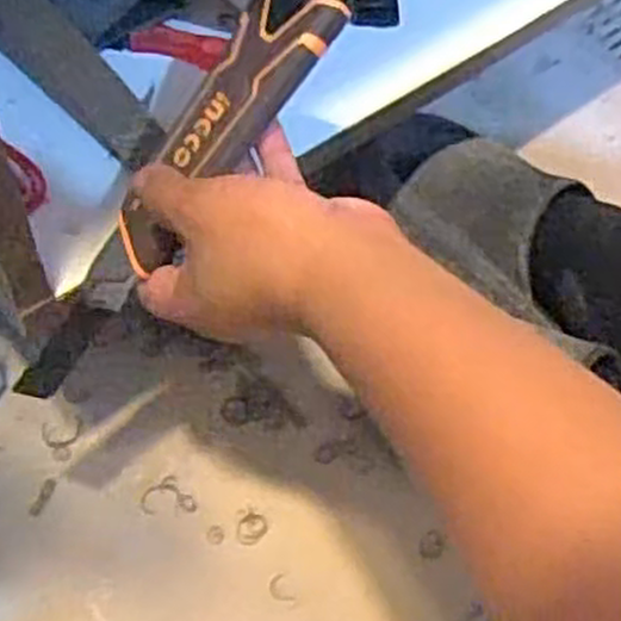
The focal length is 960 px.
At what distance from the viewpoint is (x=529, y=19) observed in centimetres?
61.3

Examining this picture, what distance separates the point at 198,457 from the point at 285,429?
5.9 cm

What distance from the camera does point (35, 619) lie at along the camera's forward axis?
0.55m

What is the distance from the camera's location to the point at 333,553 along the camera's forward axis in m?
0.58

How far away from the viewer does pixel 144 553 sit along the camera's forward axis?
1.893 feet

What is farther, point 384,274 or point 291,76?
point 291,76

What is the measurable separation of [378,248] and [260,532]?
0.888ft

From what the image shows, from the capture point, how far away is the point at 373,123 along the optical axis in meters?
0.56

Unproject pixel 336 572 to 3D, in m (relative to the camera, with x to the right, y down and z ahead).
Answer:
(0.016, 0.159, 0.578)

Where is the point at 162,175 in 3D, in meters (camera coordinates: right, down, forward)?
(-0.065, -0.059, 0.422)

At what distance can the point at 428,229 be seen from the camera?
0.66m

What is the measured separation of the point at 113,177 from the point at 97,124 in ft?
0.11

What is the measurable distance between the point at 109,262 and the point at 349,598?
24.7cm

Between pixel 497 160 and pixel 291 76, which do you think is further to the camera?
pixel 497 160

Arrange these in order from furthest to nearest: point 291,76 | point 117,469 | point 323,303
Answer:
point 117,469 → point 291,76 → point 323,303

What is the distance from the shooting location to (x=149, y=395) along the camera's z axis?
24.93 inches

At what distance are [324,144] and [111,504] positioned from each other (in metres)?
0.26

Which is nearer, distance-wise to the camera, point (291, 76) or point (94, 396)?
point (291, 76)

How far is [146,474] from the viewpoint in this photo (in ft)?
1.99

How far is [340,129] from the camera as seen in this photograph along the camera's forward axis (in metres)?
0.56

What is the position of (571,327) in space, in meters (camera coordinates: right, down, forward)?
(0.171, 0.011, 0.623)

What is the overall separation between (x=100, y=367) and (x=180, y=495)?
10.6cm

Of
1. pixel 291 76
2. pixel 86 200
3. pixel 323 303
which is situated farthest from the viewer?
pixel 86 200
